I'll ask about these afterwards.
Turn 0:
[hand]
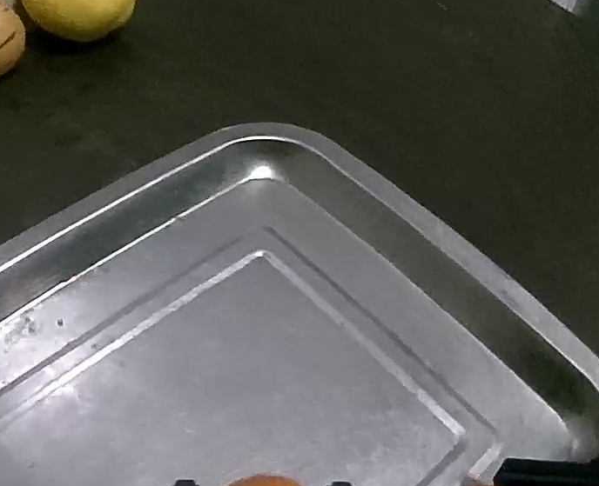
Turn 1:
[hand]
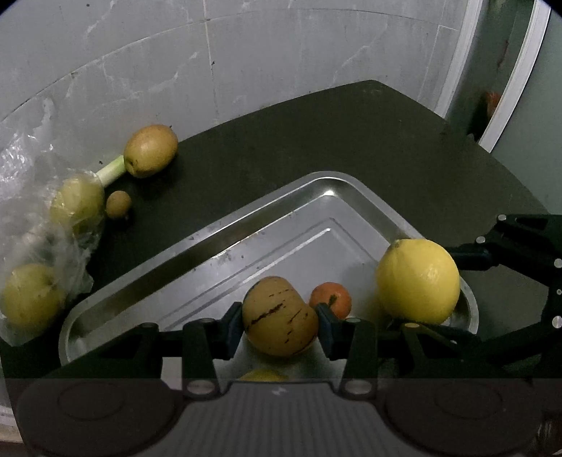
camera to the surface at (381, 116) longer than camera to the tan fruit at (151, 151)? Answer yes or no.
Yes

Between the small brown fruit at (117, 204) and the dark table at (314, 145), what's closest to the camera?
The small brown fruit

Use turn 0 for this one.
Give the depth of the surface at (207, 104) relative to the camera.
12.0 inches

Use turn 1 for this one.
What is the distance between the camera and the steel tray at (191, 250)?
8.0 inches

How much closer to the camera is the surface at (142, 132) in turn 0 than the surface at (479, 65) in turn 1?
13.7 inches

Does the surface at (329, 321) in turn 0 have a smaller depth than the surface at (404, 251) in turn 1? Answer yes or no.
No

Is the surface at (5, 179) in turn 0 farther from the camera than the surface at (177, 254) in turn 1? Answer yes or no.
Yes

